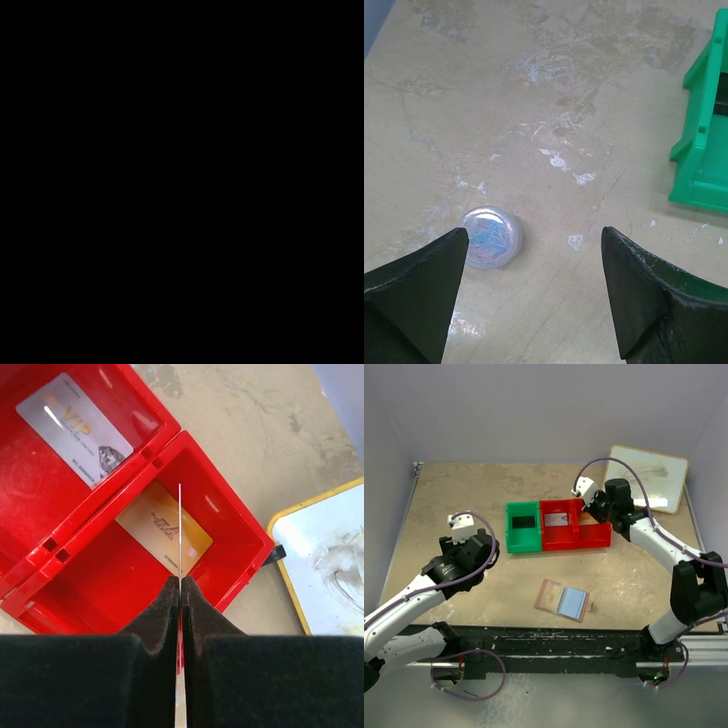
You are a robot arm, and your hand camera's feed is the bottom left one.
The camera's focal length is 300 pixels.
> the camera and the grey card at column 75, row 430 less than 36cm apart? Format: JSON
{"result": true}
> the camera and the gold card at column 151, row 523 less than 17cm apart? Format: JSON
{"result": false}
> the camera and the red bin at column 226, row 542 less than 20cm apart? Format: JSON
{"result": false}
> the camera and the point at column 2, row 598 less than 8cm apart? Format: JSON
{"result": false}
> the camera and the point at column 251, row 398 less than 50cm apart? Format: JSON
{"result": true}
> the camera and the point at column 328, row 515 less than 20cm apart? Format: JSON
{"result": false}
